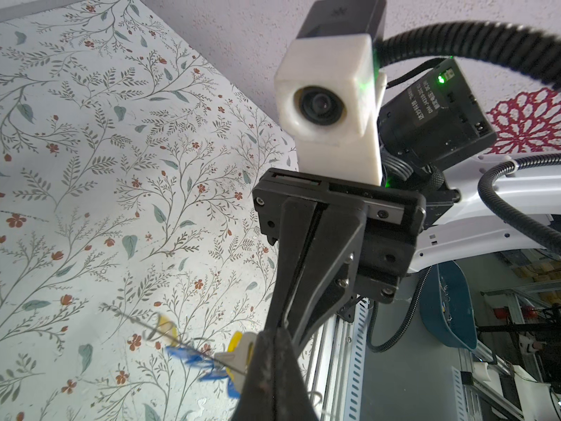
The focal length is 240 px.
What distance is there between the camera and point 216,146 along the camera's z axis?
49.2cm

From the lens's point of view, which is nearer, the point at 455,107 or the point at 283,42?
the point at 455,107

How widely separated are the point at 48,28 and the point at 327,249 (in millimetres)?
587

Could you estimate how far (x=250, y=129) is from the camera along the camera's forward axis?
572mm

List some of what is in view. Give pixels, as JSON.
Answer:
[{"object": "blue tub", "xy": [444, 302]}]

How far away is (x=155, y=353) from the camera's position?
0.309 metres

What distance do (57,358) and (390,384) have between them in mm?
587

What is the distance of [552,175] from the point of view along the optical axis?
24.1 cm

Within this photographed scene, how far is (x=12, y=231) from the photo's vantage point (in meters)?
0.273

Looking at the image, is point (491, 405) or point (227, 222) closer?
point (227, 222)

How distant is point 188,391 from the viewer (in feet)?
1.031

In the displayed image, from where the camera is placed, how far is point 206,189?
1.451 feet

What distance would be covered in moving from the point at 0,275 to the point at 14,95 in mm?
245

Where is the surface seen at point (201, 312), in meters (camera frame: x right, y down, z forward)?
(-0.122, 0.146, 0.359)

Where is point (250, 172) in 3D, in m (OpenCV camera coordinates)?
(-0.069, -0.078, 0.519)

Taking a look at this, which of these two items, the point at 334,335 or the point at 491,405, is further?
the point at 491,405

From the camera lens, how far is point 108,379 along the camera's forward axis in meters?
0.274

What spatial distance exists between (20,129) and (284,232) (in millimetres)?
423
